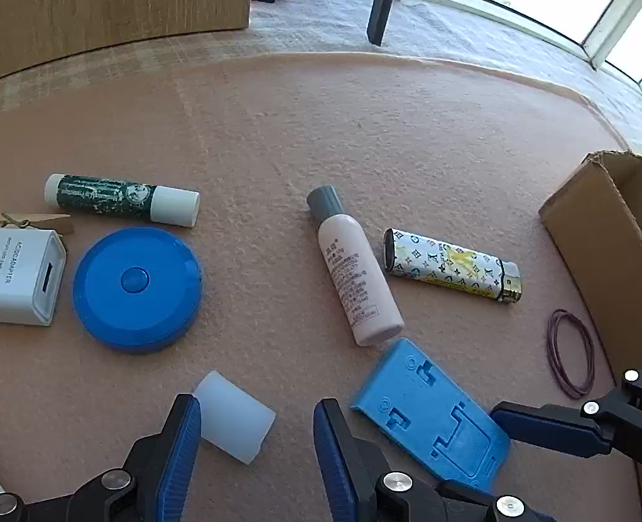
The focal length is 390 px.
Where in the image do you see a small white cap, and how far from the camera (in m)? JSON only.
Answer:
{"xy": [235, 424], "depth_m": 0.118}

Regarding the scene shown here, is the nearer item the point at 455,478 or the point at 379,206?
the point at 455,478

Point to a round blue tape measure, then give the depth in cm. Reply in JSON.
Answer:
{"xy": [137, 288], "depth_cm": 12.8}

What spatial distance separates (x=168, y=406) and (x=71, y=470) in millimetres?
45

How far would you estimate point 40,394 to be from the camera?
10.8 centimetres

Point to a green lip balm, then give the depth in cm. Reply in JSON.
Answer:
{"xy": [122, 197], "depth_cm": 14.3}

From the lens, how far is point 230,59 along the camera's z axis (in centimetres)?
23.0

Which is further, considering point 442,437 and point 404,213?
point 404,213

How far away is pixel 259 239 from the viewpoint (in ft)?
0.550

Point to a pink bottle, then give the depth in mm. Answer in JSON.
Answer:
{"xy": [353, 272], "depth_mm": 152}

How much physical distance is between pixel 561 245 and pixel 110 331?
10.52 inches

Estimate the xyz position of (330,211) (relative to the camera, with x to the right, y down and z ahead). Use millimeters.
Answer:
(4, -22, 169)

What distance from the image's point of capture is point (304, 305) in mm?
158

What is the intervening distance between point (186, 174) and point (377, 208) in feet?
0.318

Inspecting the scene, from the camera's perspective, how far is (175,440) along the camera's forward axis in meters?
0.085

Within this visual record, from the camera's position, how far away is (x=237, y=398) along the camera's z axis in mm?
122

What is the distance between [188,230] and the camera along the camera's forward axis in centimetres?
16.0

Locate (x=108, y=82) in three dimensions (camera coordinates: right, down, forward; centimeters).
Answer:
(-12.6, -11.7, 19.7)

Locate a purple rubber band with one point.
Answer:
[570,345]

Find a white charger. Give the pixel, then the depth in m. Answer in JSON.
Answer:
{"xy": [4, 276], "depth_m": 0.105}

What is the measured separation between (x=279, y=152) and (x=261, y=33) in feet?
0.480

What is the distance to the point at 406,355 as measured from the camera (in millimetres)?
147

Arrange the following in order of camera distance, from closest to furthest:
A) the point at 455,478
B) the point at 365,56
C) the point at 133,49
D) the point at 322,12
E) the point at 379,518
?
the point at 379,518 < the point at 455,478 < the point at 133,49 < the point at 365,56 < the point at 322,12
